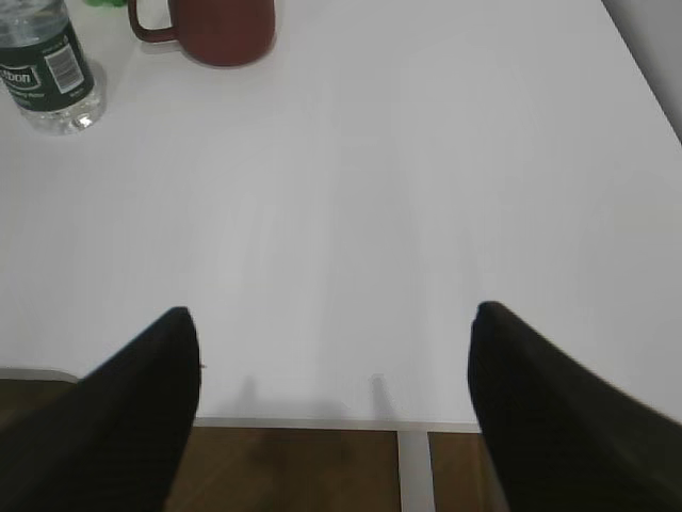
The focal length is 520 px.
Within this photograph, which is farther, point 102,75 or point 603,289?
point 102,75

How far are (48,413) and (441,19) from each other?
0.448m

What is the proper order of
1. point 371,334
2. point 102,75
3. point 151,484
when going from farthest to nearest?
1. point 102,75
2. point 371,334
3. point 151,484

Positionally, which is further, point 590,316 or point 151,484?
point 590,316

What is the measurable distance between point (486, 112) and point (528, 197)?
0.081 m

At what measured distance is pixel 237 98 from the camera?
0.398m

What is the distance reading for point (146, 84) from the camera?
0.407 metres

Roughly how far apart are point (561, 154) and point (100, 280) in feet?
1.010

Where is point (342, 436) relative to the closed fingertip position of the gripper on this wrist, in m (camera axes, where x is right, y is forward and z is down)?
(0.001, 0.139, 0.074)

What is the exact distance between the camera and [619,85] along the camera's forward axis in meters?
0.400

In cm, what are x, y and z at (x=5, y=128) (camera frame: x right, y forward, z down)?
(-24.4, 38.1, -7.8)

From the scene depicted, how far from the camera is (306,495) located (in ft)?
0.813

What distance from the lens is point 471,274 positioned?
30.8cm

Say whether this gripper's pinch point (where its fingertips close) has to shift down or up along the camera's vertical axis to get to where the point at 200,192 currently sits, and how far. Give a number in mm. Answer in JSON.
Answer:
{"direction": "up", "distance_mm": 55}

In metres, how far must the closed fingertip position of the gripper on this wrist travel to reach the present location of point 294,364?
0.166

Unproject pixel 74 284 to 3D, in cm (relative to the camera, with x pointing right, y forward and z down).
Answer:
(-15.8, 30.8, 2.8)

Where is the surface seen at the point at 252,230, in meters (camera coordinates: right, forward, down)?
(-0.057, 0.328, -0.004)

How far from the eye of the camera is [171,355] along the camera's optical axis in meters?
0.098

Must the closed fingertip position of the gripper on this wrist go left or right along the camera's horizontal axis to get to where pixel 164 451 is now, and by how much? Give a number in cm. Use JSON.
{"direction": "left", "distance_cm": 3.2}

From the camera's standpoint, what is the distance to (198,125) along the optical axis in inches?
15.02

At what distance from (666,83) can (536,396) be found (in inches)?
16.38

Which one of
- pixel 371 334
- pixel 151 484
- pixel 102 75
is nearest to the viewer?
pixel 151 484

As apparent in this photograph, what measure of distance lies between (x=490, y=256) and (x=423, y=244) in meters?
0.040

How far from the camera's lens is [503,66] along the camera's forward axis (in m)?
0.415

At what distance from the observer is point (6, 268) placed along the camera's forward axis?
315 mm

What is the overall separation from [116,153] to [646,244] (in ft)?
1.148

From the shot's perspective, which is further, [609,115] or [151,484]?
[609,115]
